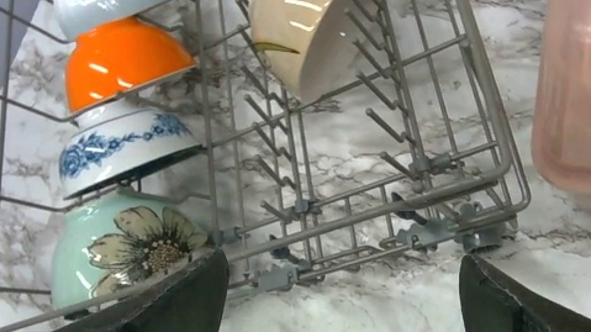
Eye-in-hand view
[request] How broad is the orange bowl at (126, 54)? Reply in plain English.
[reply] Side to side, the width of the orange bowl at (126, 54) is about 9.3cm.
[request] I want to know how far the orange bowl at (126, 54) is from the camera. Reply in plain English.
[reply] The z-distance from the camera to the orange bowl at (126, 54) is 39.3cm.
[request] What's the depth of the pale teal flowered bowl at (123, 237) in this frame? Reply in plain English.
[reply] From the viewpoint of this photo, the pale teal flowered bowl at (123, 237) is 33.2cm away.
